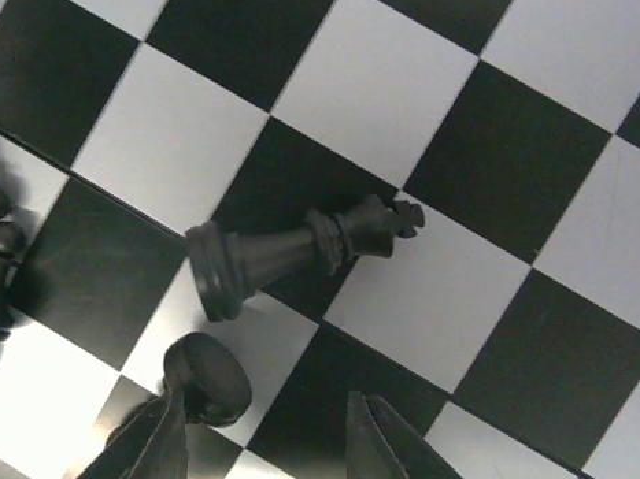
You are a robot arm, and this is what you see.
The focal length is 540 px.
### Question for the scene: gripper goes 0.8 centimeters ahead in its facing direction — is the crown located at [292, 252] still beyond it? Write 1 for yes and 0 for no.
1

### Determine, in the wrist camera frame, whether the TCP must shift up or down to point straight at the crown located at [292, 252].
Up.

